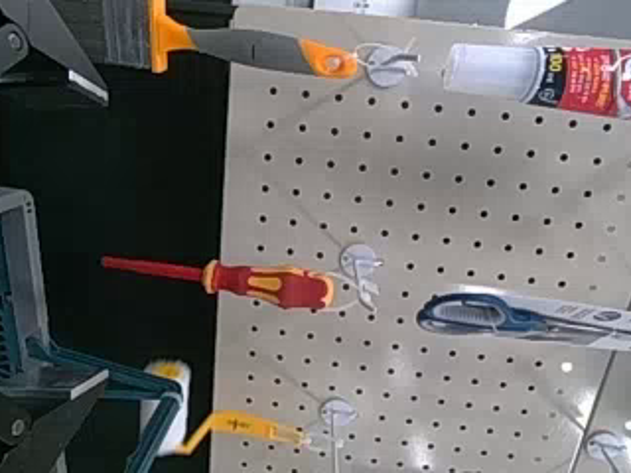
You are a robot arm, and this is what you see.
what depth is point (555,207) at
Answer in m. It's roughly 0.390 m from the lens.
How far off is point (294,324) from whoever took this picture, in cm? Approximately 43.2 cm.
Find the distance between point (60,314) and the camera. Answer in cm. Maybe 46.2 cm.
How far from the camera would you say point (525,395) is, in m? Its depth is about 0.442 m.
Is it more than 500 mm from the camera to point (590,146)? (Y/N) N
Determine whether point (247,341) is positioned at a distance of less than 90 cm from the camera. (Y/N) Y
